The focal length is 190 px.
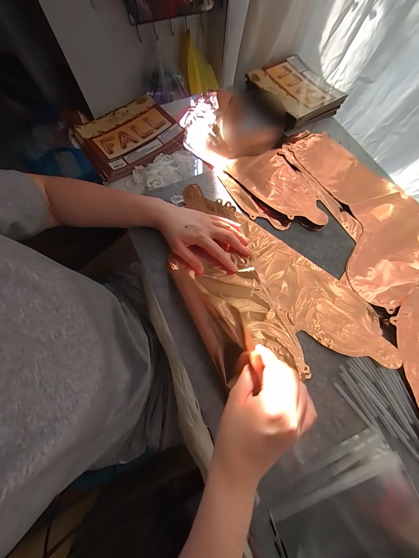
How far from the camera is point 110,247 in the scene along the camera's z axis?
0.702 meters

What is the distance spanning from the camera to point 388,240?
46.1 cm

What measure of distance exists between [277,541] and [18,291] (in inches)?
17.72

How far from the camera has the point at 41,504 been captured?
0.184 meters

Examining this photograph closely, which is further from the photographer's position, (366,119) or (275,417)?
(366,119)

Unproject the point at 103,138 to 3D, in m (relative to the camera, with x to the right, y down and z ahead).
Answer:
(-0.244, -0.323, 0.439)

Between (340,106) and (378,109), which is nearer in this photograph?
(378,109)

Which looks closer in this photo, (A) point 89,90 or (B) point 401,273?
(B) point 401,273

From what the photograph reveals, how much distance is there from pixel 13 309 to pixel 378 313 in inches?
20.98

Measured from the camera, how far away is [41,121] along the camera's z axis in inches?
37.11

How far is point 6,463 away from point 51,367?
0.082 metres

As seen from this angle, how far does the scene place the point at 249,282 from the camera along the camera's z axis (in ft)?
1.137

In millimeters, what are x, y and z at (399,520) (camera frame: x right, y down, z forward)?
(254, 324, 255)

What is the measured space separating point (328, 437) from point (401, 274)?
0.316 metres

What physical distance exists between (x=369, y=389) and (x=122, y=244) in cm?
76.3

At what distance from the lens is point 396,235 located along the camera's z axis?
0.457 meters

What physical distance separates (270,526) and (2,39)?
5.038 ft

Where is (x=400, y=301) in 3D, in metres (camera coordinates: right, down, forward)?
(0.336, 0.040, 0.336)

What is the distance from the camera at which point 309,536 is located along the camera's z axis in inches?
9.69

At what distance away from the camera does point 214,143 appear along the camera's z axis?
0.463 meters

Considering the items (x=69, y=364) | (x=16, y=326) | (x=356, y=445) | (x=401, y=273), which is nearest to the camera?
(x=16, y=326)

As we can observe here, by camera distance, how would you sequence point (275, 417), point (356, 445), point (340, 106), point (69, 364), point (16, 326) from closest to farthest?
point (275, 417) → point (16, 326) → point (69, 364) → point (356, 445) → point (340, 106)

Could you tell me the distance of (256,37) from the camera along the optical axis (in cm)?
45.8
